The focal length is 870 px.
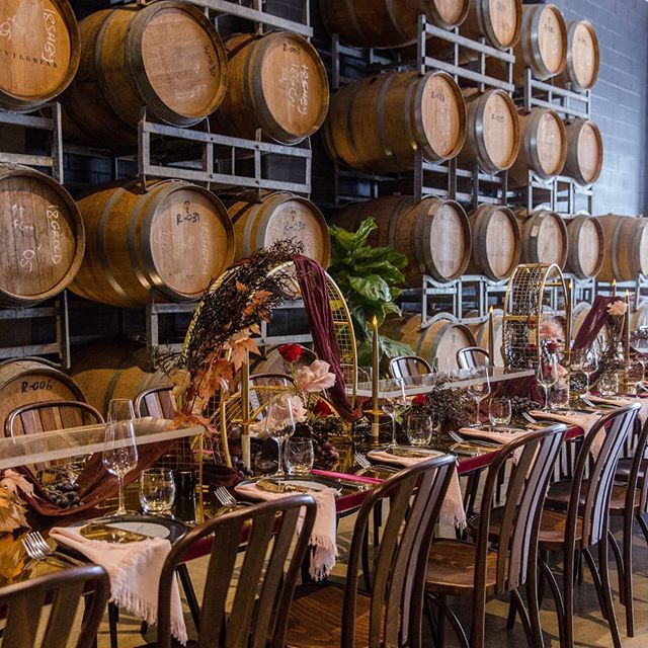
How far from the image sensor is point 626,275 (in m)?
8.83

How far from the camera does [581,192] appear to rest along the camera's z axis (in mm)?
8914

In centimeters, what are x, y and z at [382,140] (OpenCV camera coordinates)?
(41, -130, 614)

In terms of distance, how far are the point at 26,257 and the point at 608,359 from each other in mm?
2928

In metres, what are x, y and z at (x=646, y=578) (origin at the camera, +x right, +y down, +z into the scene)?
(1.45, 1.14, 3.91)

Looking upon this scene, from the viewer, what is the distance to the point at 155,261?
4.22 metres

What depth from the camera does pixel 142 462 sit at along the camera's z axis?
7.97ft

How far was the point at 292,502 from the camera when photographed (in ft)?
5.68

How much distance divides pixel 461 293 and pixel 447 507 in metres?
4.22

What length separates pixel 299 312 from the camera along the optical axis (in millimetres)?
5727

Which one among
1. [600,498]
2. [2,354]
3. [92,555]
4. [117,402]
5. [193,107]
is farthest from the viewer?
[193,107]

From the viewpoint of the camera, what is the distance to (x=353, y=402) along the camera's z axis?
3195 millimetres

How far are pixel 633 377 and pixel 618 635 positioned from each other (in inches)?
69.5

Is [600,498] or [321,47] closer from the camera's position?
[600,498]

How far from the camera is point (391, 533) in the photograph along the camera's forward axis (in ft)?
6.97

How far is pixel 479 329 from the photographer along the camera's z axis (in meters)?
6.88

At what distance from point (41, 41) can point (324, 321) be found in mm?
1861

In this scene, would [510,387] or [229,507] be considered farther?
[510,387]

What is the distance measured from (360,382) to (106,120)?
77.1 inches

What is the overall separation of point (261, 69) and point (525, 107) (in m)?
3.50

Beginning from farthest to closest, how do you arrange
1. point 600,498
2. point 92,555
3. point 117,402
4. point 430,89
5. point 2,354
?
point 430,89 → point 2,354 → point 600,498 → point 117,402 → point 92,555

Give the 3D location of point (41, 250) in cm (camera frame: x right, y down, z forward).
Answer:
(-124, -32, 383)
